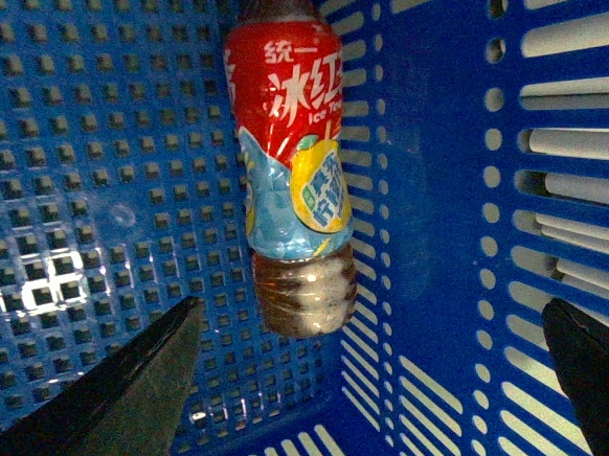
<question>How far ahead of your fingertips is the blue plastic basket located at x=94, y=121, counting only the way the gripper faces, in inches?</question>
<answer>5.6 in</answer>
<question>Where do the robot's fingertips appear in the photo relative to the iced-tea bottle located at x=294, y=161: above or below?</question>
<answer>below</answer>
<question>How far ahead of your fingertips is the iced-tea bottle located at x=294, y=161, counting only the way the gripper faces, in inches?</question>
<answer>5.0 in</answer>
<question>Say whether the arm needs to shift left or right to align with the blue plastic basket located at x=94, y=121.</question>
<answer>left</answer>
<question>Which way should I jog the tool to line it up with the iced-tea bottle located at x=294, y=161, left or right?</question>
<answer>left</answer>
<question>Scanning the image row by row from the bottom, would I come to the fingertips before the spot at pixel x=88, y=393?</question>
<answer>no</answer>
